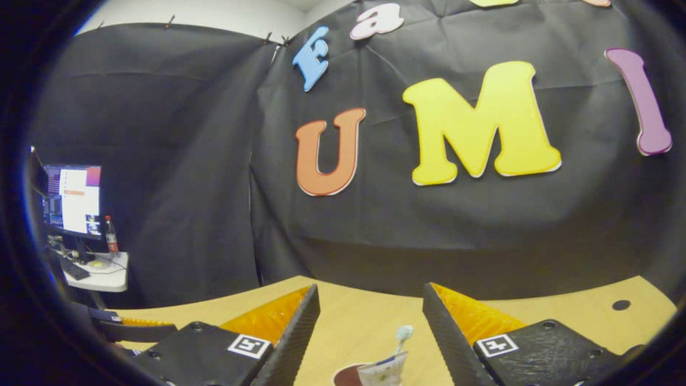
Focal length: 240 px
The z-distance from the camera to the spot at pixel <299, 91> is 98 cm.
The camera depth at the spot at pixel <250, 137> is 109 cm.
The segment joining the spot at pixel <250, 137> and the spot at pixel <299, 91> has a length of 35 cm.
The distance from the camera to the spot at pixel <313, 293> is 14 cm.
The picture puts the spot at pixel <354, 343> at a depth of 38 cm.
